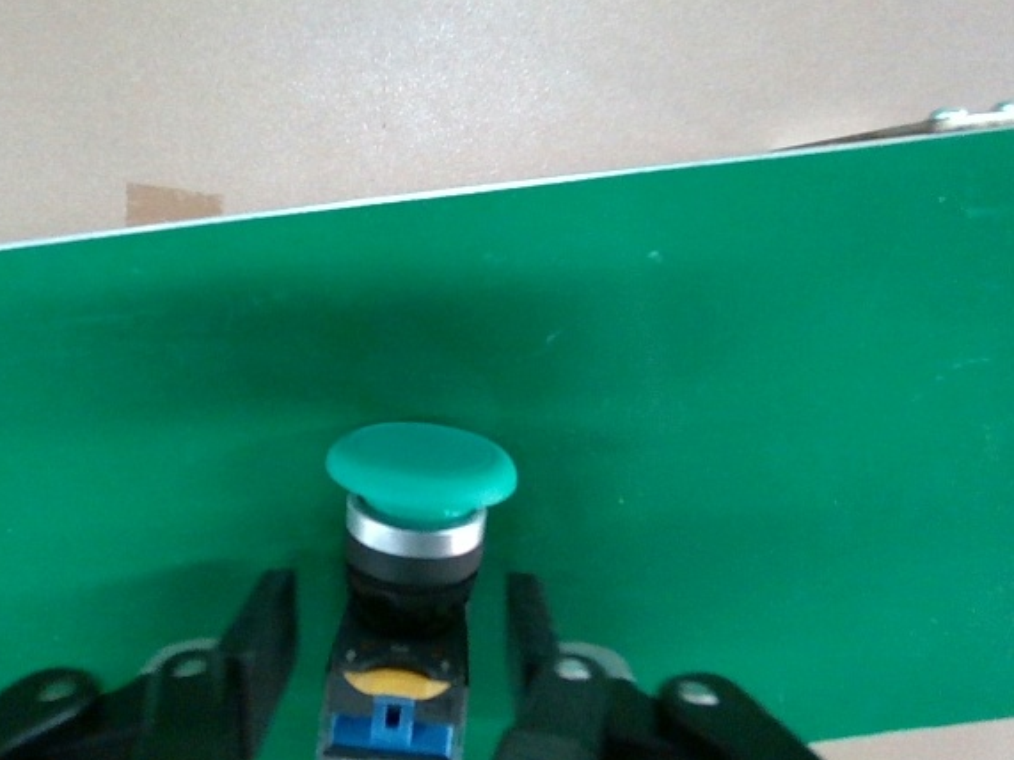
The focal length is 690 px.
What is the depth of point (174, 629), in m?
0.164
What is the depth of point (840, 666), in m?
0.172
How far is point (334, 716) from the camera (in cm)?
12.8
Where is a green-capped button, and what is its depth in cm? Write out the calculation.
Position in the image: (423, 475)
Edges: (332, 475), (515, 475)
Size in the image = 515 - 332 = 183 px
Actual size: about 3.7 cm
Distance from the camera = focal length * actual size / size in the image = 690 * 3.7 / 183 = 14.0 cm
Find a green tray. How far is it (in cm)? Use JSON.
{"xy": [739, 368], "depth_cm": 15.5}
